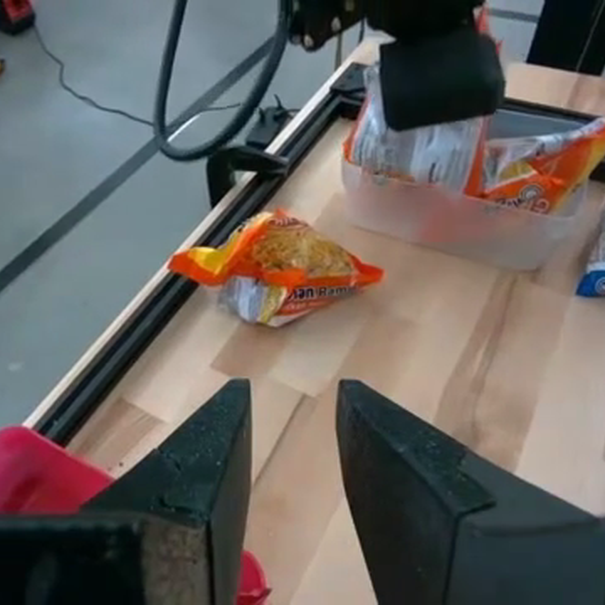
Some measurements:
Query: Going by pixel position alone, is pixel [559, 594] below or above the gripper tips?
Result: below
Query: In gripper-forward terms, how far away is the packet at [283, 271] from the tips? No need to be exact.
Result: 295 mm
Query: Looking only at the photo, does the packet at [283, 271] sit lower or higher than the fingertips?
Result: higher
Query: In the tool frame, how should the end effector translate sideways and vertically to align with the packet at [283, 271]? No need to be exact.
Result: right: 17 mm; down: 58 mm
